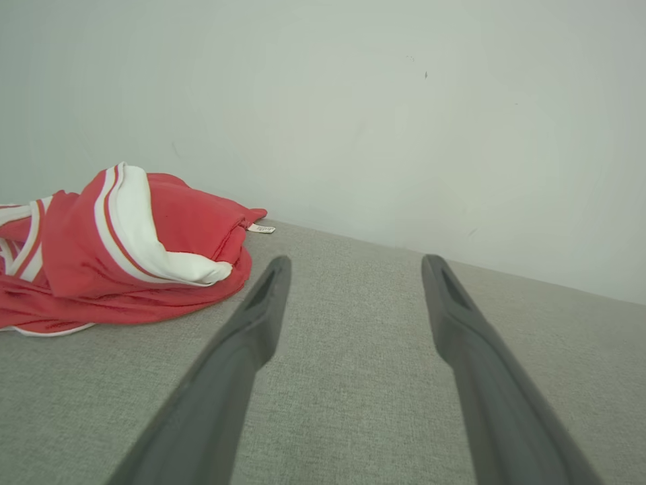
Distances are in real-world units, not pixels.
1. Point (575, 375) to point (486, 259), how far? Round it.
39 centimeters.
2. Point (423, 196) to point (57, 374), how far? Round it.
57 centimeters.
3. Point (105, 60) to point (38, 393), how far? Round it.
59 centimeters.
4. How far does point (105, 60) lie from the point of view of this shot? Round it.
59 centimeters.
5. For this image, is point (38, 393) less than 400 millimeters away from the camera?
Yep.
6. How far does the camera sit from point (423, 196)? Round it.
62 centimeters.
